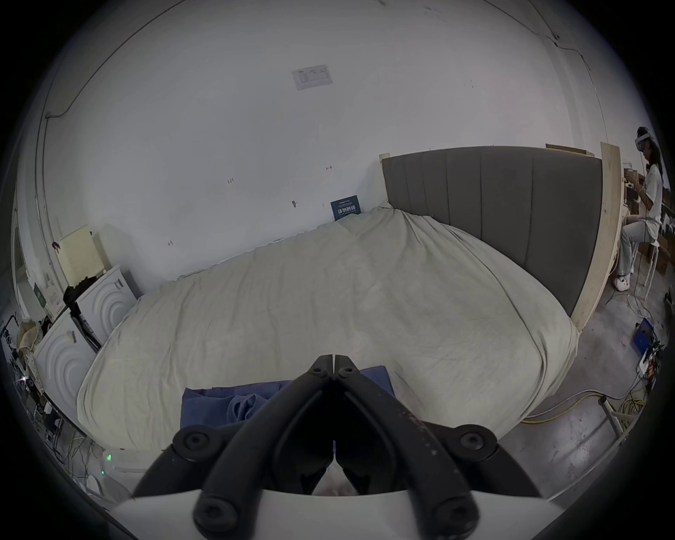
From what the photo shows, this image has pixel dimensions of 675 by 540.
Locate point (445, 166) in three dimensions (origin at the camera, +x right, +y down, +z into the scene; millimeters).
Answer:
(347, -336, 526)

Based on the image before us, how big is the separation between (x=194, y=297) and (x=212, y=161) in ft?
2.764

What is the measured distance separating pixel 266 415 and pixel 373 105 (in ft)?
4.768

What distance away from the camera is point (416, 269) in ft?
1.660

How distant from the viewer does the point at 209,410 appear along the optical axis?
9.60 inches

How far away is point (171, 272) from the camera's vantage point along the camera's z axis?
3.943 ft

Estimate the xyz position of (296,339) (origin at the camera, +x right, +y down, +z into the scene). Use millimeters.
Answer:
(-91, 152, 420)

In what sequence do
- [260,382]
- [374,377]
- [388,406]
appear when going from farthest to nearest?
[260,382], [374,377], [388,406]

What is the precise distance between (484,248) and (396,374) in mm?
400

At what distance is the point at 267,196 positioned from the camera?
1133mm

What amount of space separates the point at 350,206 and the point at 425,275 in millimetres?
893

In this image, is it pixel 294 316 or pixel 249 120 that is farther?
pixel 249 120

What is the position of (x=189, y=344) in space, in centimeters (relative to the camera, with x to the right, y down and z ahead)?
(-45.0, 22.4, 46.9)

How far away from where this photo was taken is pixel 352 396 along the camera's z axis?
0.070 meters

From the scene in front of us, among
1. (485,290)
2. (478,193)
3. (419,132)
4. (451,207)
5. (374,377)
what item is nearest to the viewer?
(374,377)

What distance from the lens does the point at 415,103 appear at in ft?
3.212

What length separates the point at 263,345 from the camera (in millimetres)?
426

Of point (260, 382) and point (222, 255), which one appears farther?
point (222, 255)

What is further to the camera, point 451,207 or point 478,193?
point 451,207

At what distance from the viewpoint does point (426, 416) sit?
0.220 metres

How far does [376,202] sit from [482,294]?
1030mm

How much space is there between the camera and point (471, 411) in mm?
198

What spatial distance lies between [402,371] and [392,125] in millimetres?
1363
